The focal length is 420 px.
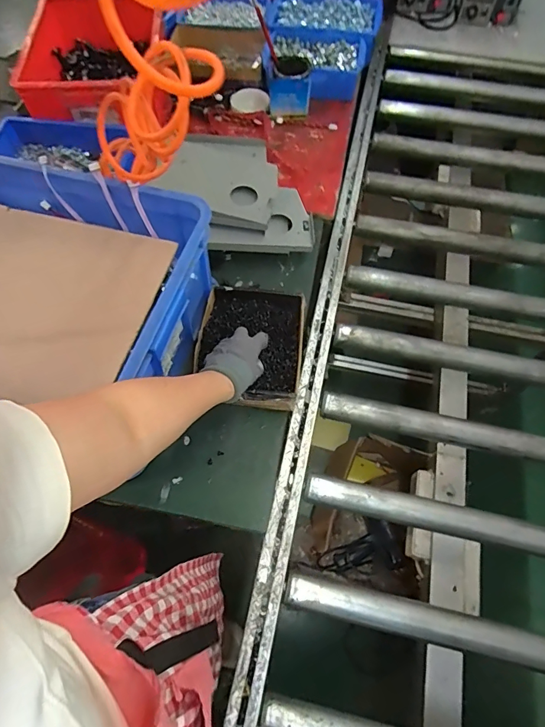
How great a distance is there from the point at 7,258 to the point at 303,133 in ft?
2.372

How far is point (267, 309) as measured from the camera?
2.451ft

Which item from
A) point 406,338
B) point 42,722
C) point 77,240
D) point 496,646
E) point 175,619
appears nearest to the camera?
point 42,722

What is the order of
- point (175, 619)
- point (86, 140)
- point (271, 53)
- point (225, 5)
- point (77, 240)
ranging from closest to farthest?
point (175, 619)
point (77, 240)
point (86, 140)
point (271, 53)
point (225, 5)

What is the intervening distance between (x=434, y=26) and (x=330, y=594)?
1601mm

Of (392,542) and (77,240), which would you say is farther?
(392,542)

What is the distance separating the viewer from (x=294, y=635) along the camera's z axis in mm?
1155

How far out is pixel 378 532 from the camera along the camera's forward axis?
1163 millimetres

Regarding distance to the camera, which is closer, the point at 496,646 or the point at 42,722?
the point at 42,722

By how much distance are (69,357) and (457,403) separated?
2.738ft

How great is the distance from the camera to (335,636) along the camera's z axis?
1.131m

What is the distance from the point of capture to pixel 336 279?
830 millimetres

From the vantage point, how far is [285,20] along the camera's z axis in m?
1.140

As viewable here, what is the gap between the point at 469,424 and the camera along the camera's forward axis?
27.87 inches

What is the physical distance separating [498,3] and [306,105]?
77.5 cm

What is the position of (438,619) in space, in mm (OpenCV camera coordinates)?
(232, 358, 581)

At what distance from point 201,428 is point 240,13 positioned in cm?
122.3

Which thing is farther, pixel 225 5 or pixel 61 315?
pixel 225 5

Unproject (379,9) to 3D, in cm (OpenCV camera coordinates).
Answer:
(29.9, -98.5, 115.9)

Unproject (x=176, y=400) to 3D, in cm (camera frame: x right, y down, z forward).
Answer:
(-10.0, 3.8, 43.3)

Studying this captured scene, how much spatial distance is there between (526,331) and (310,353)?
689 mm

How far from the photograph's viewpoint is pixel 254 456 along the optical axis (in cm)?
66.1

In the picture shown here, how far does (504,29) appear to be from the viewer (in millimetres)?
1286
